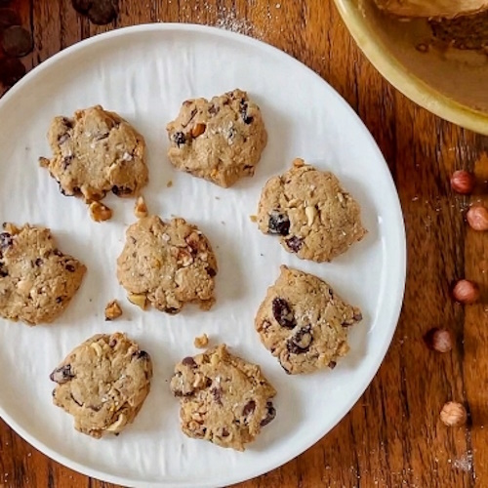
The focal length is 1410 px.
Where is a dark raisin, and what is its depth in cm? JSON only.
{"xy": [283, 313], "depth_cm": 75.6}
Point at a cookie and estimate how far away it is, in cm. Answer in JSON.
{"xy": [309, 213], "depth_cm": 75.6}
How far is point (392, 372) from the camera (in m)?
0.79
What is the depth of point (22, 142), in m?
0.78
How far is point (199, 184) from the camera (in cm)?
77.3
